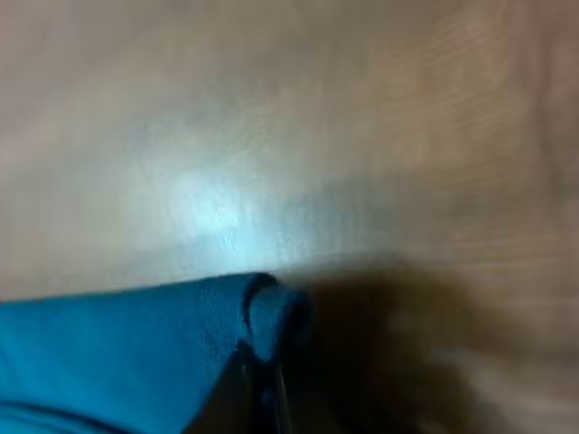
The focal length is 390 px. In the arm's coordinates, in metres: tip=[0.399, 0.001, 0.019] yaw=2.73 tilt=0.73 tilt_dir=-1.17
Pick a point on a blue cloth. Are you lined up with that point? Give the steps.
Blue cloth: at (87, 363)
Spot straight below the gripper: (324, 334)
Gap right in the image: about -0.105 m
Gap up in the image: about -0.025 m
Image right, in the arm's axes = (cos(yaw), sin(yaw)) = (cos(2.73), sin(2.73)) = (-0.916, 0.400)
Image up, in the arm's axes = (-sin(yaw), cos(yaw)) = (-0.400, -0.916)
Move = gap right * image right + gap up * image up = -0.105 * (-0.916, 0.400) + (-0.025) * (-0.400, -0.916) = (0.106, -0.019) m
New position = tip + move = (0.399, 0.001) + (0.106, -0.019) = (0.505, -0.018) m
Distance to move = sqrt(0.106^2 + (-0.019)^2) = 0.108 m
Lined up (within 0.02 m)? 0.108 >= 0.02, so no
